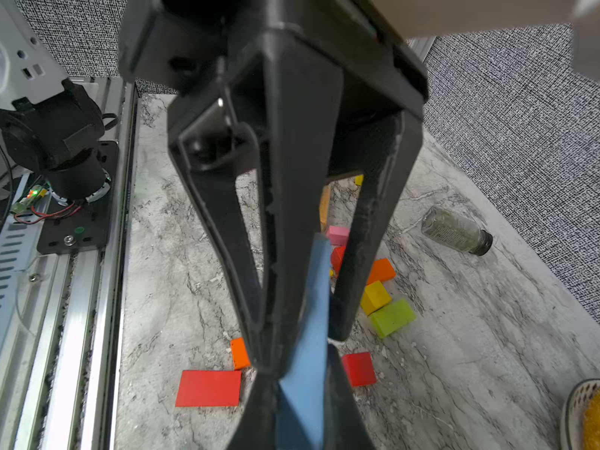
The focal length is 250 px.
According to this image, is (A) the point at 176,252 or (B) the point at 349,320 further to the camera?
(A) the point at 176,252

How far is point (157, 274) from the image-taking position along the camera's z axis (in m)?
0.33

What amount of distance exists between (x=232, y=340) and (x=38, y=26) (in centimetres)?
65.4

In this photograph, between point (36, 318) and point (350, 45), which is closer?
point (350, 45)

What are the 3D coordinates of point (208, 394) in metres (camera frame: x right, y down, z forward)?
(-0.092, 0.160, 0.259)

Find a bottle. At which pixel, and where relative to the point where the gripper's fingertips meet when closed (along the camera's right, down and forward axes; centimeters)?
(456, 231), offset (27.6, -3.8, 34.6)

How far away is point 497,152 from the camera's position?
0.57 metres

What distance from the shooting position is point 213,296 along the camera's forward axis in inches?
13.08

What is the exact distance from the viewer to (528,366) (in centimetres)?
36.5

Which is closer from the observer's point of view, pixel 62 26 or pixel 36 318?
pixel 36 318

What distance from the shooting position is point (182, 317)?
31.0 centimetres

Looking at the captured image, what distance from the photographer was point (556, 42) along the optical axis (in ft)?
1.52

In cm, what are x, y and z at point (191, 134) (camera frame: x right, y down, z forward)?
(-3.5, -2.8, 8.2)

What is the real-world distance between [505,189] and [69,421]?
0.79m

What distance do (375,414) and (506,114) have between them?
0.63 m

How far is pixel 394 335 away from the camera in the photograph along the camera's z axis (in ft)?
1.15

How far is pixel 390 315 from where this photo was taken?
0.35 metres

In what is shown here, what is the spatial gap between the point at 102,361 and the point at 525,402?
0.52m
